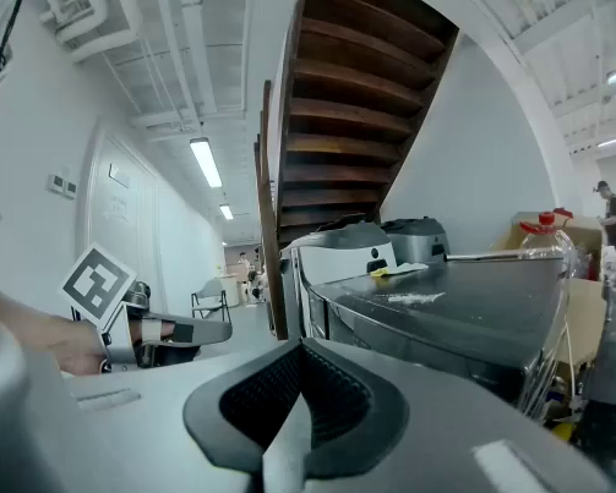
Operator: Between pixel x=156, y=118 and pixel x=434, y=352, what's closest to the camera?
Robot: pixel x=434, y=352
Operator: Identify whichever of pixel x=358, y=120 and pixel x=299, y=92 lies farther from the camera.
Robot: pixel x=358, y=120
Operator: Find which of pixel x=381, y=281 and pixel x=399, y=113 lies farther from the camera.
Robot: pixel x=399, y=113
Operator: Between pixel x=381, y=281 and pixel x=156, y=118, what's the distance? [centimeters] Number only.
Robot: 204.7
